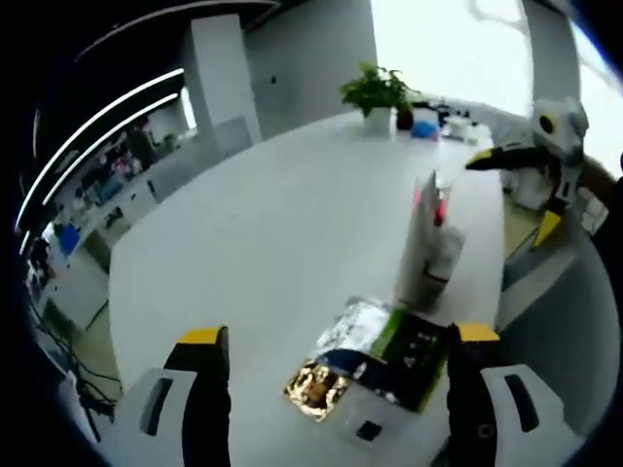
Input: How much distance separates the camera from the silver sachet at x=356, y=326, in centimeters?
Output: 25.0 cm.
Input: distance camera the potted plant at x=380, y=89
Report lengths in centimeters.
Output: 75.6 cm.
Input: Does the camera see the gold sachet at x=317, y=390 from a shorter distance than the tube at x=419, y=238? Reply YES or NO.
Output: NO.
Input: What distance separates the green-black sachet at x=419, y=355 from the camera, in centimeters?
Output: 20.5 cm.
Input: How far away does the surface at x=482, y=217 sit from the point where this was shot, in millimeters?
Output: 370 mm.
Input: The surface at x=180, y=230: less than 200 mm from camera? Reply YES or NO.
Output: NO.
